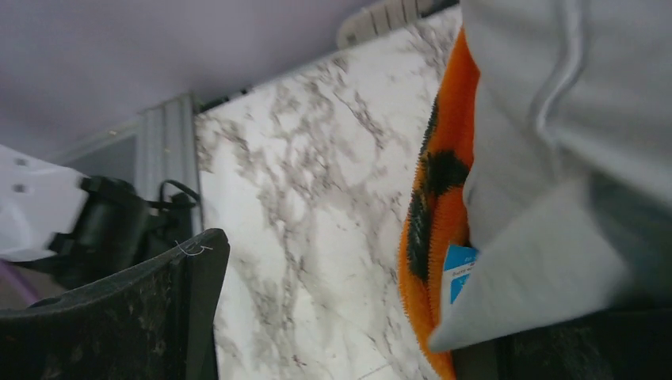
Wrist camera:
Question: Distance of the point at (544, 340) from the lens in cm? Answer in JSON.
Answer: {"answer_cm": 6.4}

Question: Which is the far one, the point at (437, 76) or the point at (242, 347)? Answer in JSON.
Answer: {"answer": "point at (437, 76)"}

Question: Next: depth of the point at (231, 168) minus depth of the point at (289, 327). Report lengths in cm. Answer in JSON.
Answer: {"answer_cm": 11.6}

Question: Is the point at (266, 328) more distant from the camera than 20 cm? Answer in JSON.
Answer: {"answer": true}

